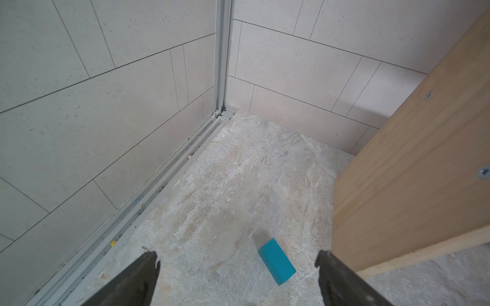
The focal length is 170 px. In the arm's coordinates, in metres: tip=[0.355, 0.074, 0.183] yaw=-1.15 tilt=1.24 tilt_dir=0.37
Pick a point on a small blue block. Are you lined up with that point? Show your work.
Small blue block: at (281, 269)
Spot straight below the gripper: (218, 302)
Offset right in the image: about 0.081 m
Offset up in the image: about 0.031 m
Image right, in the arm's axes = (cos(yaw), sin(yaw)) = (cos(-1.15), sin(-1.15)) = (0.408, -0.913)
Image up, in the arm's axes = (-sin(yaw), cos(yaw)) = (0.913, 0.408)
Move = offset right * image right + offset up * image up = 0.081 * (0.408, -0.913) + 0.031 * (0.913, 0.408) = (0.061, -0.061) m
New position = tip + move = (0.355, 0.074) + (0.061, -0.061) = (0.416, 0.013) m
Length of the move = sqrt(0.061^2 + (-0.061)^2) = 0.086 m
Lined up (within 0.02 m)? 0.086 >= 0.02, so no
